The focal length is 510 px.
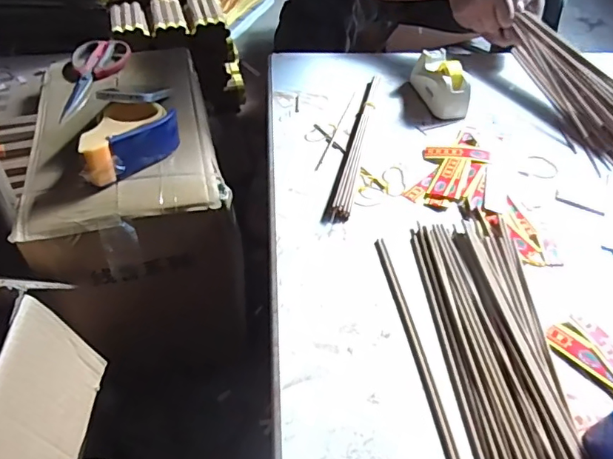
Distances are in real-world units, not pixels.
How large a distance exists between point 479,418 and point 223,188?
43.2 centimetres

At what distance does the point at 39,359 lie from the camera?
539 mm

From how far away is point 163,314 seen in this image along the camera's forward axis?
31.86 inches

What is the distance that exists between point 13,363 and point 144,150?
31.3 cm

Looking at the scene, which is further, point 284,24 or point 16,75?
point 16,75

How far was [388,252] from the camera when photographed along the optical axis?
577 mm

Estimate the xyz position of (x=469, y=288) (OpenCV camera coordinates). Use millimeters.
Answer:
(172, 62, 534)

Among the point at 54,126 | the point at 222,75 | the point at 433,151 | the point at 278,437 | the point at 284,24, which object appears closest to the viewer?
the point at 278,437

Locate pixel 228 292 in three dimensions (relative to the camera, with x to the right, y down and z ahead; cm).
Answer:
(-12.6, 10.1, 81.4)

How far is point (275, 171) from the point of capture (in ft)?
2.183

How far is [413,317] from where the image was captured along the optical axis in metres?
0.516

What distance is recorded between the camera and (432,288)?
21.19 inches

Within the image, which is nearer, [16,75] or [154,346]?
[154,346]

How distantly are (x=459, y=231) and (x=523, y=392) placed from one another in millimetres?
198

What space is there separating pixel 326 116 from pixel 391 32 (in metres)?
0.812

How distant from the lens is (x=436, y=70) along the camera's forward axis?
0.758 m

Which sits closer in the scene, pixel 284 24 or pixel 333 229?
pixel 333 229

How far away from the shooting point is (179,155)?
749 mm

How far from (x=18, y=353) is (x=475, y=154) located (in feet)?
1.932

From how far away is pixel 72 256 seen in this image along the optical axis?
67.9cm

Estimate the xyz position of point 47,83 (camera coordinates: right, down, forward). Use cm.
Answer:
(-42.9, -24.3, 83.9)

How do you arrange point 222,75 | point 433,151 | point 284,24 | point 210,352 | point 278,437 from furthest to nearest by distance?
point 222,75 → point 284,24 → point 210,352 → point 433,151 → point 278,437

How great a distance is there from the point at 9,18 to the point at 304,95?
1.206 m
